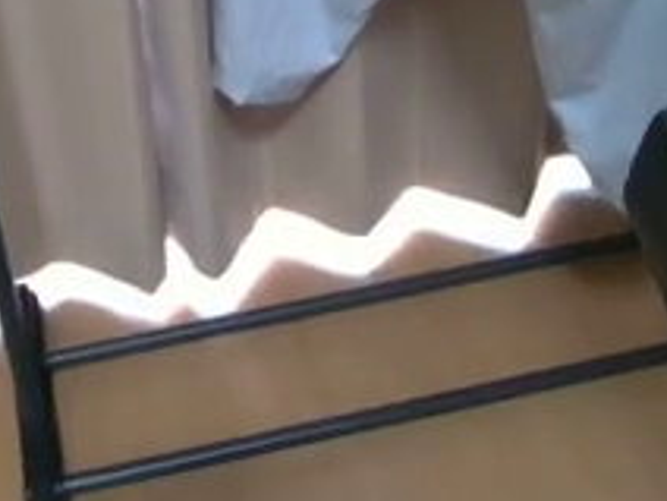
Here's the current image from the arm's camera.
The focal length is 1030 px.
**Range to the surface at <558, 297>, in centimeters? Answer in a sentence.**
The surface at <558, 297> lies at roughly 117 cm from the camera.

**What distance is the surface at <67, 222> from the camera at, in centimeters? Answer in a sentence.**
In camera coordinates, the surface at <67, 222> has a depth of 111 cm.

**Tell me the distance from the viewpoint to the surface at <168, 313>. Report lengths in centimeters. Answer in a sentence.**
The distance between the lens and the surface at <168, 313> is 115 cm.

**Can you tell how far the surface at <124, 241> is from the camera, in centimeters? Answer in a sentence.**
The surface at <124, 241> lies at roughly 111 cm from the camera.

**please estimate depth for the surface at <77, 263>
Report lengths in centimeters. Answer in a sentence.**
The range from the camera to the surface at <77, 263> is 115 cm.

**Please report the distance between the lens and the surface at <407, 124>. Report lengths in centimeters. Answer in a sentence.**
The distance from the camera to the surface at <407, 124> comes out to 112 cm.

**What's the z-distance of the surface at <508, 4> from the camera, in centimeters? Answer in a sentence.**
The camera sees the surface at <508, 4> at a depth of 104 cm.

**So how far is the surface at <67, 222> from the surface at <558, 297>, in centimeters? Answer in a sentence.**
As the crow flies, the surface at <67, 222> to the surface at <558, 297> is 54 cm.

